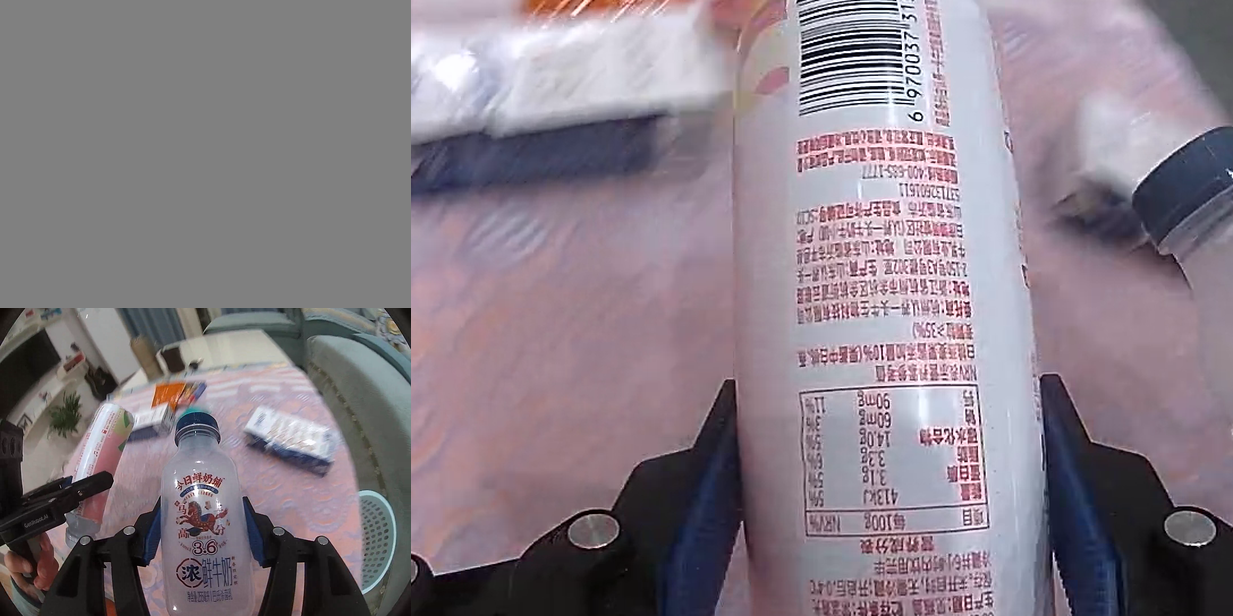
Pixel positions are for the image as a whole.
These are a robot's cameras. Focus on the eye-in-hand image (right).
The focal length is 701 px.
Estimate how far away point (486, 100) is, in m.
0.206
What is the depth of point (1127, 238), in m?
0.301
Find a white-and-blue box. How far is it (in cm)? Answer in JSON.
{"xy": [546, 76], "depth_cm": 21.9}
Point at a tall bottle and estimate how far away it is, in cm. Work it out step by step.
Location: (887, 178)
Endpoints: (742, 460), (1041, 440)
Size in pixels = √((1041 − 742)² + (460 − 440)²) = 300 px
True size ≈ 4.3 cm
Distance = focal length × true size / size in pixels = 701 × 4.3 / 300 = 10.0 cm
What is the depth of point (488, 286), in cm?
20.4
